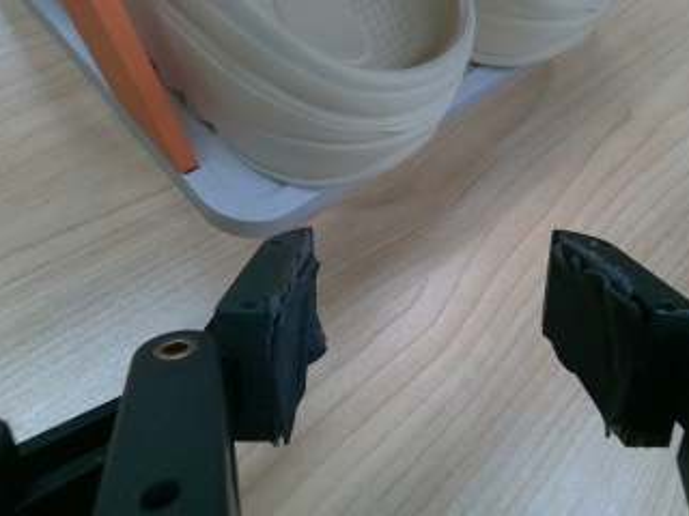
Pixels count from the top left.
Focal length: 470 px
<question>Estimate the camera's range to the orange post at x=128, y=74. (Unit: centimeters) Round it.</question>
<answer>14 centimeters</answer>
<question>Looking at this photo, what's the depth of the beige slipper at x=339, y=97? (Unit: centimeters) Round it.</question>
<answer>13 centimeters</answer>
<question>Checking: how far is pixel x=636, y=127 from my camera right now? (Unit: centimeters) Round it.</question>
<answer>23 centimeters</answer>
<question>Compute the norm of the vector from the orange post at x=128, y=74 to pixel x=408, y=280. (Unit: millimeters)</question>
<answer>108 millimeters</answer>
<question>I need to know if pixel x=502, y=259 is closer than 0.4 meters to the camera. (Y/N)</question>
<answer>Y</answer>
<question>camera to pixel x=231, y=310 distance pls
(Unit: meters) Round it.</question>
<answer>0.07 meters</answer>
